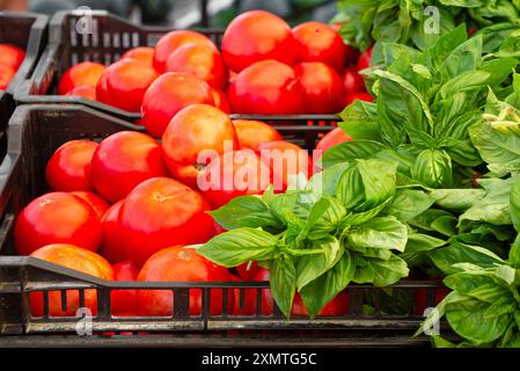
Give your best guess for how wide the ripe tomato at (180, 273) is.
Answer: 7.9 cm.
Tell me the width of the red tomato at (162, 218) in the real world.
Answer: 8.6 cm.
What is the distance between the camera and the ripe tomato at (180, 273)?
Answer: 106.5 cm.
